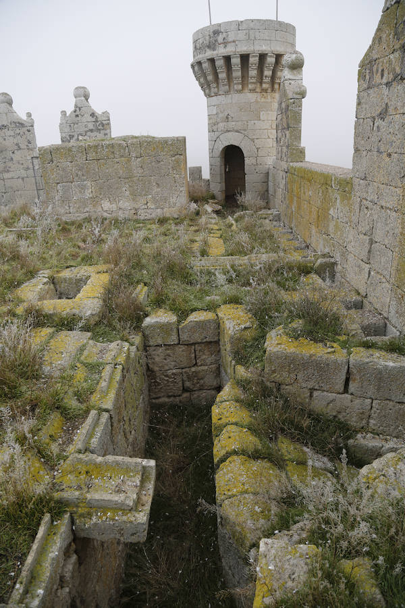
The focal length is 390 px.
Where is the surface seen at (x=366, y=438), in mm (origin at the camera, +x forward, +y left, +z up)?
(3293, -1382, -1131)

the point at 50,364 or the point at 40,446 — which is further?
the point at 50,364

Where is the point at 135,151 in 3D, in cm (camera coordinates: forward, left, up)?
(864, 149, 337)

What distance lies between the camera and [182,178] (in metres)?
8.97

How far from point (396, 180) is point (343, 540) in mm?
3141

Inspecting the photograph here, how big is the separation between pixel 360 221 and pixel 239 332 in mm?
2069

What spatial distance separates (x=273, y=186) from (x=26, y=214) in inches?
248

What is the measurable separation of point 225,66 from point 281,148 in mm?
3422

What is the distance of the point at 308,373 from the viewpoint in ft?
10.9

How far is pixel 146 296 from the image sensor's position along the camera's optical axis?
5082 mm

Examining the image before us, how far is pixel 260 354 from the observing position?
377cm

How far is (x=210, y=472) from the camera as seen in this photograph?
3.89 metres

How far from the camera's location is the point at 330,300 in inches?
163

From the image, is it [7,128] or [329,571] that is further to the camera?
[7,128]

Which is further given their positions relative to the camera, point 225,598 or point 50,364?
point 50,364

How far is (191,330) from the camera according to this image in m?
4.60

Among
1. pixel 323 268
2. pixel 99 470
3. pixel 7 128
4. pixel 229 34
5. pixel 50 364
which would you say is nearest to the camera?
pixel 99 470

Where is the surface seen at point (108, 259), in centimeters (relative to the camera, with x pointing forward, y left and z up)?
(587, 142, 66)

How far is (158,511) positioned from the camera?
11.7 feet

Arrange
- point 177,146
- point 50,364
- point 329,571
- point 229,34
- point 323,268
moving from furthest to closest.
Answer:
point 229,34 → point 177,146 → point 323,268 → point 50,364 → point 329,571

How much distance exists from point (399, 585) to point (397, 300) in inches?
103

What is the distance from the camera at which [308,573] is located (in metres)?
1.83

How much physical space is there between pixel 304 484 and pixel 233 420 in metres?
0.79
